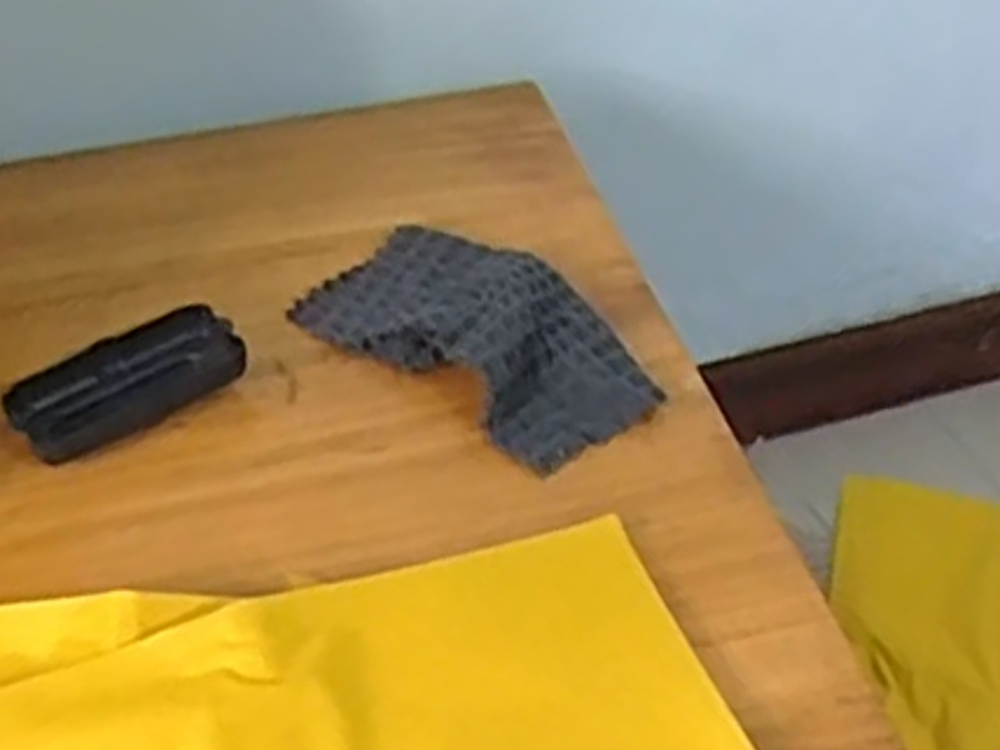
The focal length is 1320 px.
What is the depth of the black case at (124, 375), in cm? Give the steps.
Edge pixels: (21, 435), (233, 329)
True span ~ 11.6 cm
Span in the image = sqrt((233 - 21)**2 + (435 - 329)**2) = 237 px
Distance from the camera = focal length * true span / span in the image = 1320 * 11.6 / 237 = 64.6 cm
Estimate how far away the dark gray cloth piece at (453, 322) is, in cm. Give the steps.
Edge pixels: (365, 261), (635, 425)
True span ~ 15.8 cm
Span in the image = sqrt((635 - 365)**2 + (425 - 261)**2) = 316 px
Distance from the camera = focal length * true span / span in the image = 1320 * 15.8 / 316 = 66.0 cm
